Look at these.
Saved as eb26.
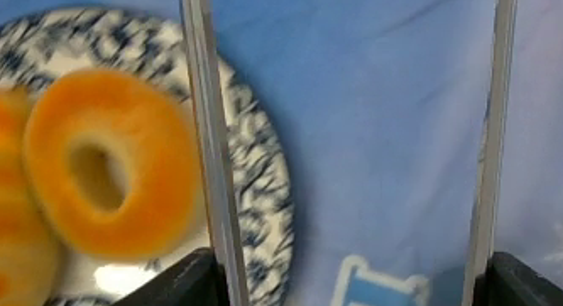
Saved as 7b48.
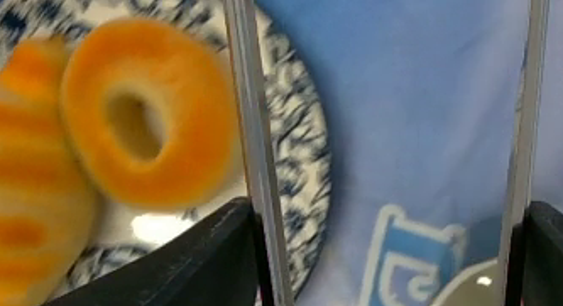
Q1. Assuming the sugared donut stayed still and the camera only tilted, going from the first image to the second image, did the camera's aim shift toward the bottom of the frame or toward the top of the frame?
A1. Toward the bottom of the frame.

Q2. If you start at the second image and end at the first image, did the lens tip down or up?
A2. Up.

